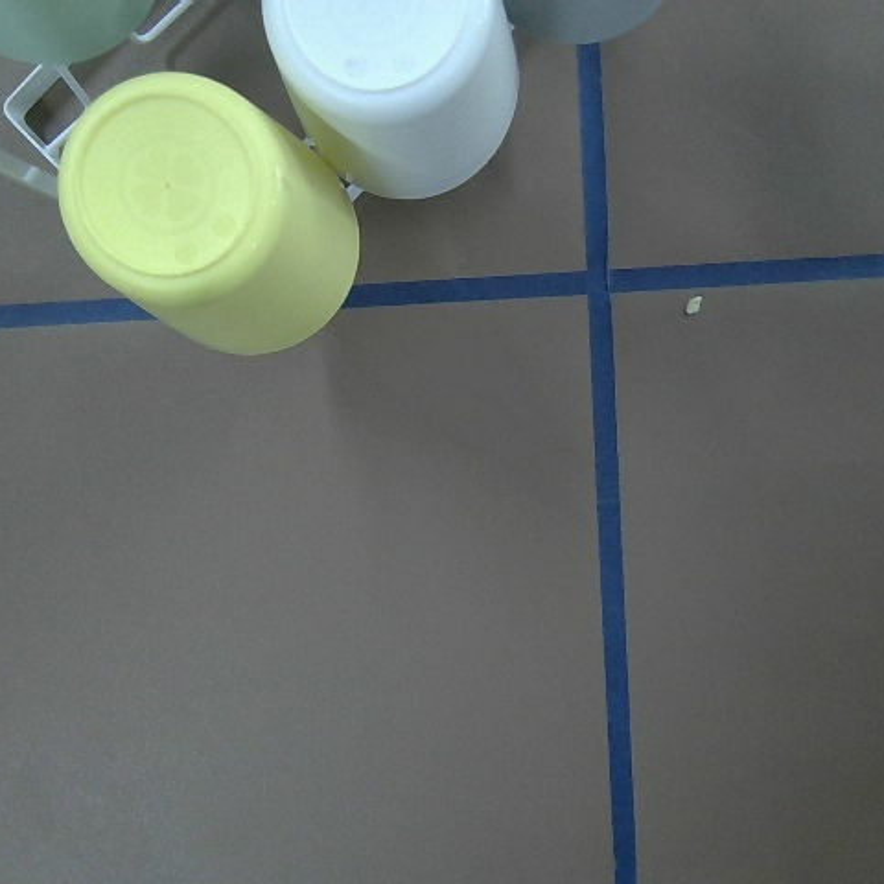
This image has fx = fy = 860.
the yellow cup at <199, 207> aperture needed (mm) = 56
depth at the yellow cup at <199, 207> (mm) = 210
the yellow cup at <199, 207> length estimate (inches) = 3.7
